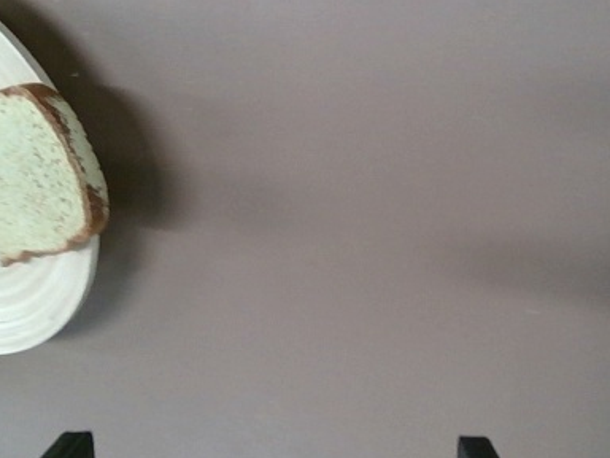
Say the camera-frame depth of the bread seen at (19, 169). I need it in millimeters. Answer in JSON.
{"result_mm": 396}
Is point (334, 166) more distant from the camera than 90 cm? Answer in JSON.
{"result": false}
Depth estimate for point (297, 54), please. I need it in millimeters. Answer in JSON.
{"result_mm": 362}
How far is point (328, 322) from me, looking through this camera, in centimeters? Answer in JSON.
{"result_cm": 42.7}
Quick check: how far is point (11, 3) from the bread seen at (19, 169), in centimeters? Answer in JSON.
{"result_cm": 11.6}
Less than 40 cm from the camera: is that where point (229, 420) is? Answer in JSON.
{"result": false}
